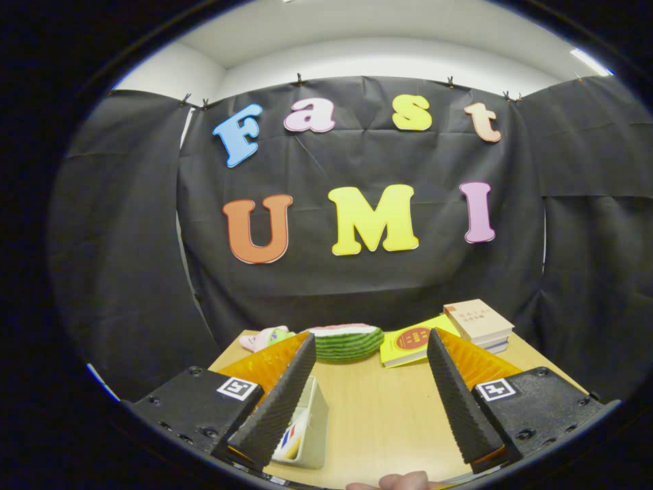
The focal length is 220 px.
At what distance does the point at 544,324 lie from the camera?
2.033 feet

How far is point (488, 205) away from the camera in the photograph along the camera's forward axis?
734 mm

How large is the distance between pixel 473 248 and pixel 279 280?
839mm

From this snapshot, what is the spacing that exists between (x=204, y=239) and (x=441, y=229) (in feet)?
3.497

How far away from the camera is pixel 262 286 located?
0.913 metres

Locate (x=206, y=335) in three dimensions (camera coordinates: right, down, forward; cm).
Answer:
(-67.3, 52.5, 93.5)

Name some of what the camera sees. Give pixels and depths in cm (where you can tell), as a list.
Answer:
- watermelon-slice toy [347, 341]: 59.7 cm
- wooden table [381, 415]
- yellow book [411, 344]: 56.9 cm

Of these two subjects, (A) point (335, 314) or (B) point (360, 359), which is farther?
(A) point (335, 314)

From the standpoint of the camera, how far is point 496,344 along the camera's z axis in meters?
0.431

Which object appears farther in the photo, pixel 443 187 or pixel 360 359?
pixel 443 187

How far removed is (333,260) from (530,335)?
4.031 feet

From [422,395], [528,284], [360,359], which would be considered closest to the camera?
[422,395]

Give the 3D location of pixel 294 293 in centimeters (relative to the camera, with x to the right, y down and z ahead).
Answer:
(-14.1, 23.0, 89.5)

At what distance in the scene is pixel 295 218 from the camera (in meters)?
0.874

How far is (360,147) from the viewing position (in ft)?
2.670

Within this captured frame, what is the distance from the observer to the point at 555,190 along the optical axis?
1.710 ft

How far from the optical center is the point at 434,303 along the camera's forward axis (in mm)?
821

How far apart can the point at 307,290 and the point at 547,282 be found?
1.175 meters
